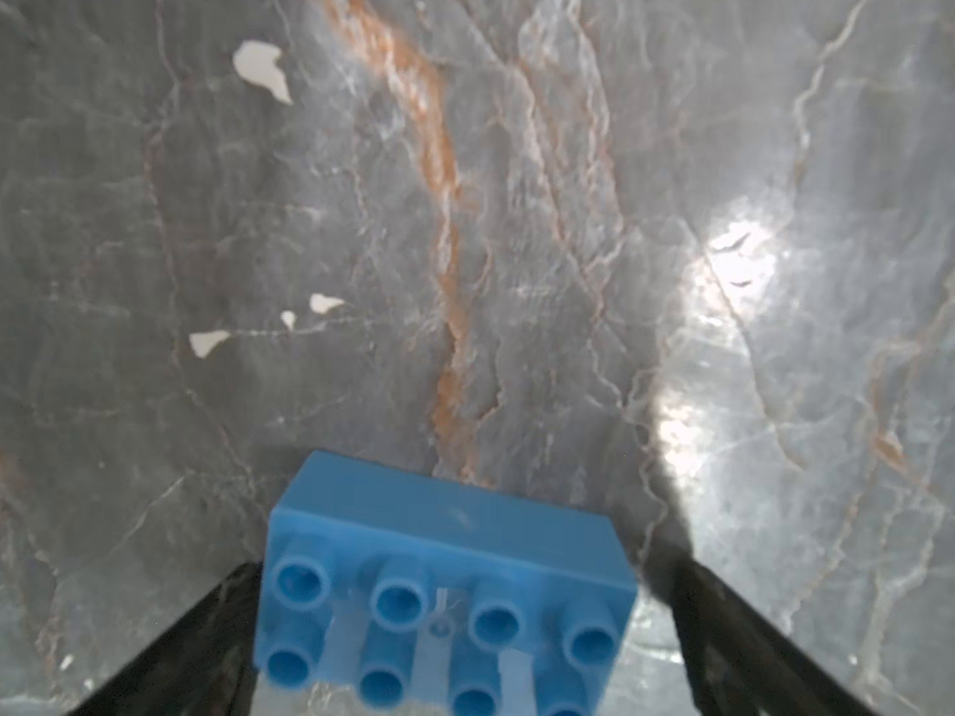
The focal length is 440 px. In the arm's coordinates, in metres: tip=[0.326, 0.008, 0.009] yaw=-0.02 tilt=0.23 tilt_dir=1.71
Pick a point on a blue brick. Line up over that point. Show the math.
Blue brick: pixel (450, 595)
Going straight down, the gripper lands at: (480, 583)
Error right in the image ≈ -0.004 m
Error up in the image ≈ 0.014 m (measured in the arm's xy plane; from this camera angle, the point appears below the landing spot)
Image right, in the arm's axes = (cos(yaw), sin(yaw)) = (cos(-0.02), sin(-0.02)) = (1.000, -0.020)
Image up, in the arm's axes = (-sin(yaw), cos(yaw)) = (0.020, 1.000)
Move = error right * image right + error up * image up = -0.004 * (1.000, -0.020) + 0.014 * (0.020, 1.000) = (-0.004, 0.014) m
New position = tip + move = (0.326, 0.008) + (-0.004, 0.014) = (0.322, 0.022) m
Length of the move = sqrt((-0.004)^2 + 0.014^2) = 0.015 m
Already lined up (within 0.02 m)? 0.015 < 0.02, so yes
